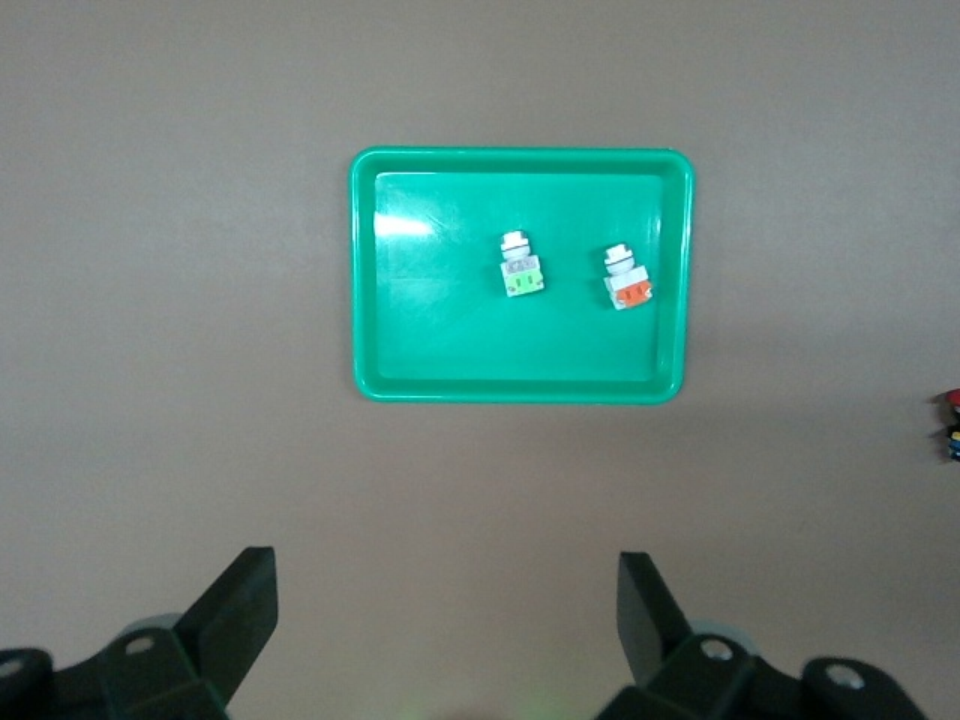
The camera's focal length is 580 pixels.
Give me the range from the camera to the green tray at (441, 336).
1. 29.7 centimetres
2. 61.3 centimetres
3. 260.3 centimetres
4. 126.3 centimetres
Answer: 2.
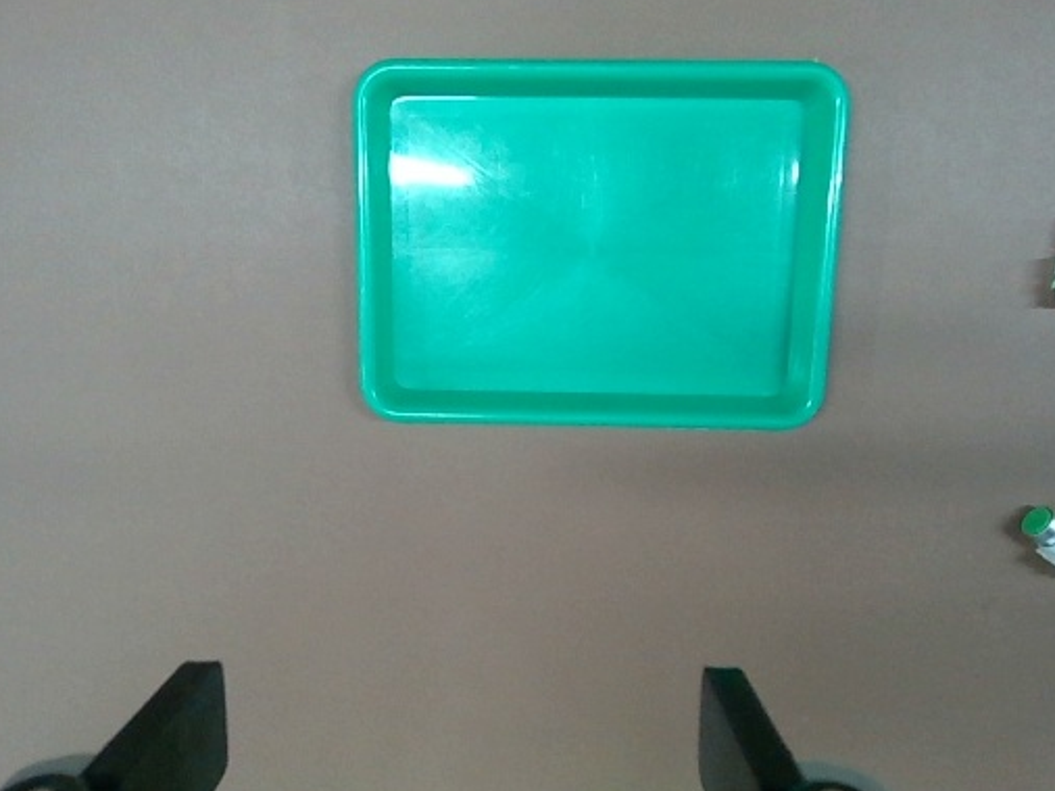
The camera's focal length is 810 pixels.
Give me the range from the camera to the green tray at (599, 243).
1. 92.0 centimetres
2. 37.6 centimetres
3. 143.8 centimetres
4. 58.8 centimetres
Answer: 4.
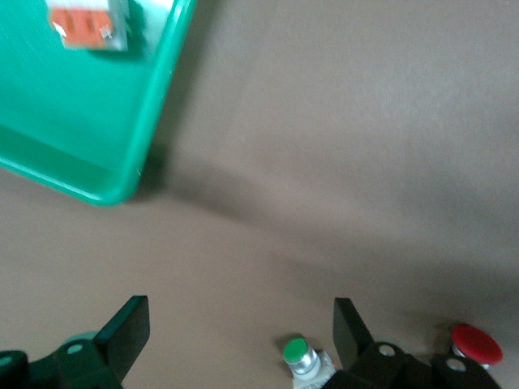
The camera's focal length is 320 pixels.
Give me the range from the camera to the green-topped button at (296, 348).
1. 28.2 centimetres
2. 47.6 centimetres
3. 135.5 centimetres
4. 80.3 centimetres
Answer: 1.
